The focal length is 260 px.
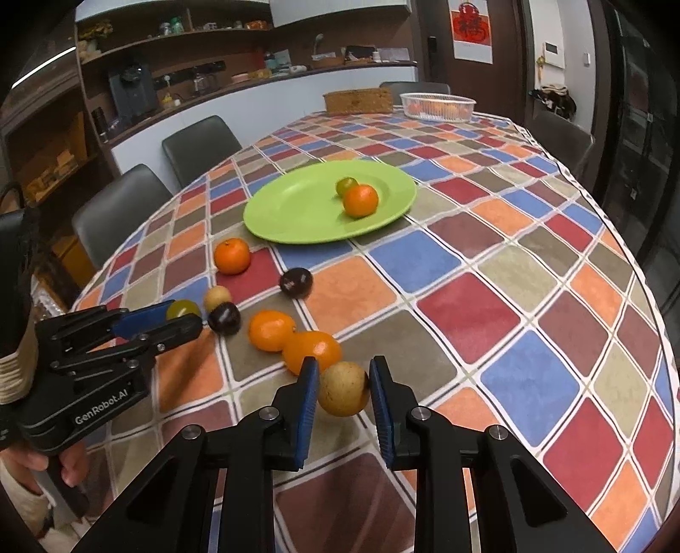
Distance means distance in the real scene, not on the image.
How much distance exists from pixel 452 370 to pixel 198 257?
0.304m

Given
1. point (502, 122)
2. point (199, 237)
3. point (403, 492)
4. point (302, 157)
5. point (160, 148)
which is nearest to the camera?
point (403, 492)

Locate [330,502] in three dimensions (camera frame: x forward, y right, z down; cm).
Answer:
(11.4, -0.7, 11.9)

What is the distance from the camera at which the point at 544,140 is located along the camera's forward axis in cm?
48.4

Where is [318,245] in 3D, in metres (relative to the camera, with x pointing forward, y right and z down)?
(0.267, -0.027, -0.049)

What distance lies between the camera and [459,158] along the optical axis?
1.342 feet

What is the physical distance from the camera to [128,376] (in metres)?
0.083

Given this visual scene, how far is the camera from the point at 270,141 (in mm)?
680

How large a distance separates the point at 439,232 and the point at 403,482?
233mm

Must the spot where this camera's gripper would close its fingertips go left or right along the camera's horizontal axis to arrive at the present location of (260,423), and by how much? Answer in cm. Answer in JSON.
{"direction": "left", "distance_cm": 2.7}

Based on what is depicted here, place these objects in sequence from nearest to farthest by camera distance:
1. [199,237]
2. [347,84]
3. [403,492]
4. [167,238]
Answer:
[403,492] → [199,237] → [167,238] → [347,84]

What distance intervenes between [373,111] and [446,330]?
92.3 cm

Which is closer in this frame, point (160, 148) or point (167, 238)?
point (167, 238)

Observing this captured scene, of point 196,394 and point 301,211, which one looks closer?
point 196,394

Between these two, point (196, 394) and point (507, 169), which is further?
point (507, 169)

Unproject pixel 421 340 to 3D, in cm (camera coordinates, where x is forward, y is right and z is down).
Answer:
(18.0, 5.5, 3.4)

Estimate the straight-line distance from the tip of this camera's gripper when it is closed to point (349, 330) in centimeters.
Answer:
6.5

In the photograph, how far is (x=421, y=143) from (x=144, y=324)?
1.865 feet

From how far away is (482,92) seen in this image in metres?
1.500

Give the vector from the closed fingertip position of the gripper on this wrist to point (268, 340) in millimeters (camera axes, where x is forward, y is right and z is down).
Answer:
(44, -53, -4)

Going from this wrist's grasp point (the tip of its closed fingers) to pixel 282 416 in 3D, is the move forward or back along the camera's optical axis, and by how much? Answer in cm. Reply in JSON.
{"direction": "back", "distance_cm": 5.1}

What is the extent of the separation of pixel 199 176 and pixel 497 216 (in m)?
1.108

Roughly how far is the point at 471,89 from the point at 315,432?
251.8cm

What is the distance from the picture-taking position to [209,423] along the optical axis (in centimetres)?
15.3

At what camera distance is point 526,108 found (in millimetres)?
1337

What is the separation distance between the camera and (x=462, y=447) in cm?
6.4

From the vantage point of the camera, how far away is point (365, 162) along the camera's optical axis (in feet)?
1.205
